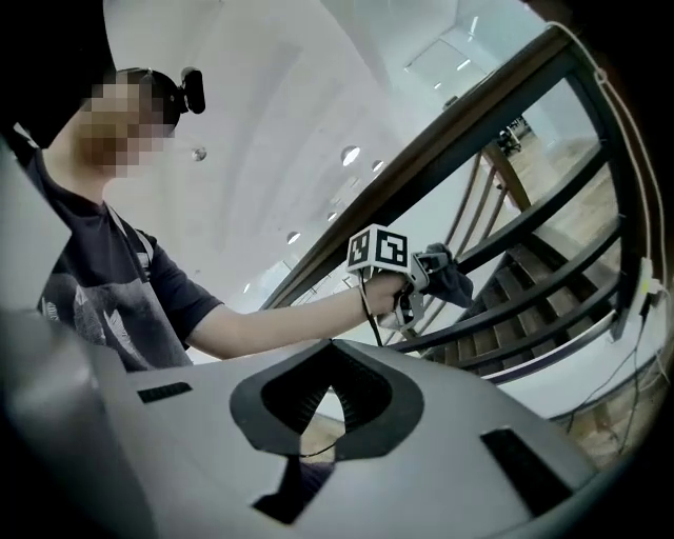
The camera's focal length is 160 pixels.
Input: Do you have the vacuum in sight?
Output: no
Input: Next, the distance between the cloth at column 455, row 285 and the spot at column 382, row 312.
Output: A string stretched from the cloth at column 455, row 285 to the spot at column 382, row 312 would measure 15.9 centimeters.
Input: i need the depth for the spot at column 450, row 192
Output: The spot at column 450, row 192 appears at a camera distance of 124.1 centimeters.
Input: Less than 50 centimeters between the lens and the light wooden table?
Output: I can't answer that: there isn't a light wooden table in the photo.
